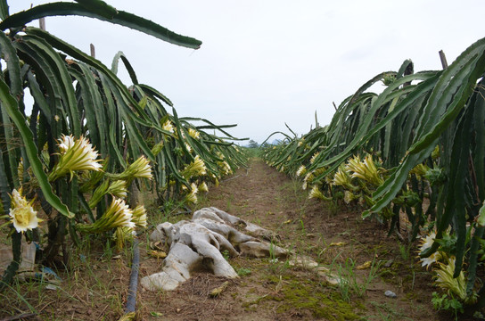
How far away from the viewer does the black irrigation hose sit? No need to be exact. Use a full sentence.
The black irrigation hose has a depth from the camera of 2.7 meters.
Does the black irrigation hose stretch wider than 0.11 meters?
no
